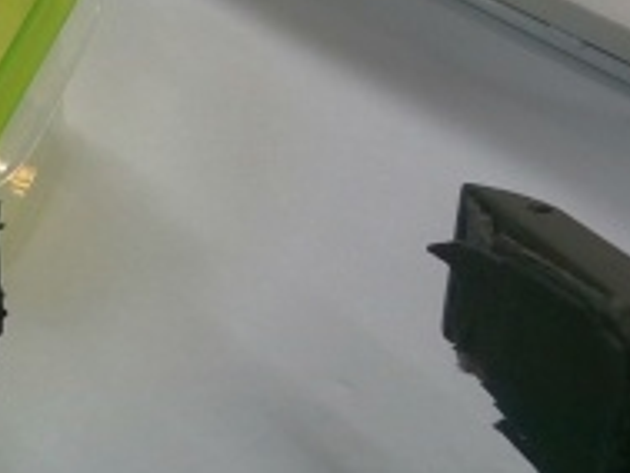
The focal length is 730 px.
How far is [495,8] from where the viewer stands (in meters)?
0.210

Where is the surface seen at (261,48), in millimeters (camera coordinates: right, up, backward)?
(-15, 53, -204)

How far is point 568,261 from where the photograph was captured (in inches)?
3.40

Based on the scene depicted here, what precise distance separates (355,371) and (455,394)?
0.068 feet

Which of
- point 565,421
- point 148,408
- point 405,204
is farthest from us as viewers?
point 405,204

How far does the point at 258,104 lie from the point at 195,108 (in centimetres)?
1.7

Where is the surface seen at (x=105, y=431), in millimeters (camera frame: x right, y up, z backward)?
(-45, -42, -152)

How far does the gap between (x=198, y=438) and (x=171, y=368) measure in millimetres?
16

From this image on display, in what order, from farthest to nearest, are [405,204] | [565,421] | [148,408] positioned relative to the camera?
[405,204]
[148,408]
[565,421]

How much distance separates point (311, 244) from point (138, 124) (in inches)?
2.26

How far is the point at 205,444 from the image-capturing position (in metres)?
0.153

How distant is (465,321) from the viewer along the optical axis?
104 mm

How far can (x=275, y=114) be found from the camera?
19.4 centimetres

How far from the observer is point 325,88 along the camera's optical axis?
19.9 centimetres

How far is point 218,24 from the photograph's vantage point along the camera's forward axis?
20.8 centimetres

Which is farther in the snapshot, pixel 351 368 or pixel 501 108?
pixel 501 108

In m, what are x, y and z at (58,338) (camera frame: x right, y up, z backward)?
(-0.059, -0.024, -0.160)

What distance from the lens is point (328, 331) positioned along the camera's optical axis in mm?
167

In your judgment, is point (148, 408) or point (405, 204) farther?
point (405, 204)

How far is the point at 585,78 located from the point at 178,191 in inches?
4.34

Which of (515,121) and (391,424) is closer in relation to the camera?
(391,424)

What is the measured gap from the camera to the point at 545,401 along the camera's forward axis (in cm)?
8.9
